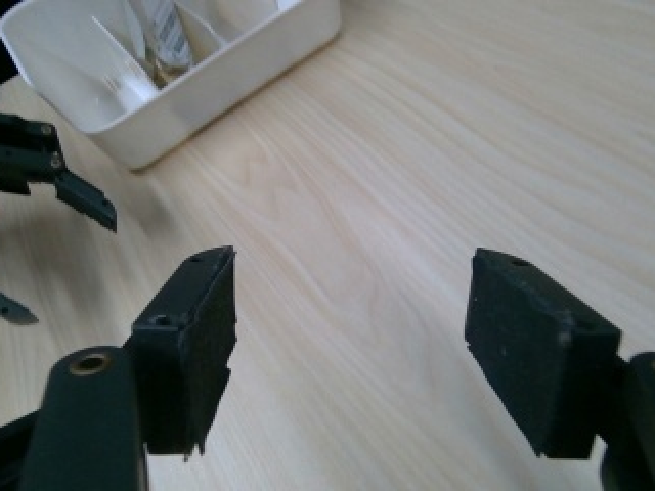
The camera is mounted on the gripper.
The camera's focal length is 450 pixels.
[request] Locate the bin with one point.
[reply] (x=213, y=93)
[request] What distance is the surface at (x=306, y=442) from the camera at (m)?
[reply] 0.204 m.
